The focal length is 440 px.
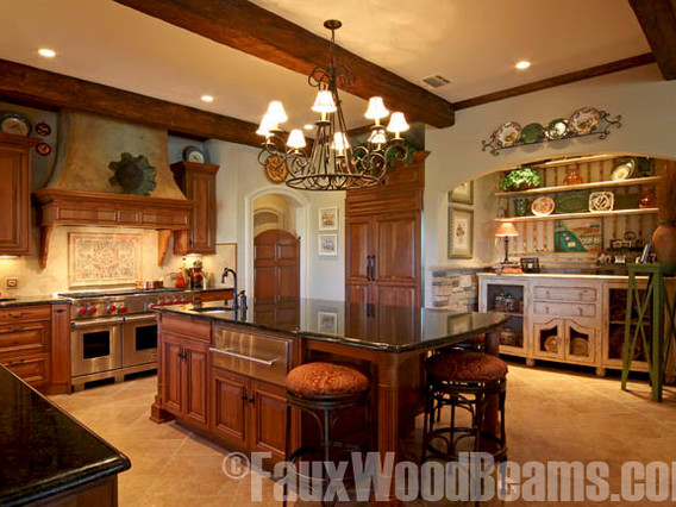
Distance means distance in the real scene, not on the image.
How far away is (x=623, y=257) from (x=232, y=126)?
4896 millimetres

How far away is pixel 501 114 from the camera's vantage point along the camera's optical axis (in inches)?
186

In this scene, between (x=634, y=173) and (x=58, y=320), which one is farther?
(x=634, y=173)

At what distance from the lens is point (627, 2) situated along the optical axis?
117 inches

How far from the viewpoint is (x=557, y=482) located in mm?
2588

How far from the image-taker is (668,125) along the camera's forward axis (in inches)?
152

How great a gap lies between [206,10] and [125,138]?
2.88 metres

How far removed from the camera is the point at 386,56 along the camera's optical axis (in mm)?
3745

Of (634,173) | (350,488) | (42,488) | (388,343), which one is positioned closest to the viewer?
(42,488)

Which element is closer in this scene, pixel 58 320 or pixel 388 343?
pixel 388 343

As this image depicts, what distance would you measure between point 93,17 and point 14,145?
6.09ft

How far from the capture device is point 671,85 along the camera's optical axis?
3.84 meters

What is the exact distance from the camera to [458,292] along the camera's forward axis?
5552mm

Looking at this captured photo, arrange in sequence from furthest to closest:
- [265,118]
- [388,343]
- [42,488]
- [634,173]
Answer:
[634,173] > [265,118] > [388,343] > [42,488]

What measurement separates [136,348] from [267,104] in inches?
120

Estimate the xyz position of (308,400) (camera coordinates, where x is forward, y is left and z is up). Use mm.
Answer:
(2180, 144, -723)

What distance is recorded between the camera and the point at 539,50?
3704 millimetres

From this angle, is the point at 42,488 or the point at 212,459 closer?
the point at 42,488

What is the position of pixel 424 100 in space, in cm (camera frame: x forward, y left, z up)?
(454, -88, 156)

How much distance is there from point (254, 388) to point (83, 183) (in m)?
3.29

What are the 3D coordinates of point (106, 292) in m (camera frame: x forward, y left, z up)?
(4.85, 2.55, -0.43)

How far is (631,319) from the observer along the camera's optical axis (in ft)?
15.3

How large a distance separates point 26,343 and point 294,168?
4159 mm
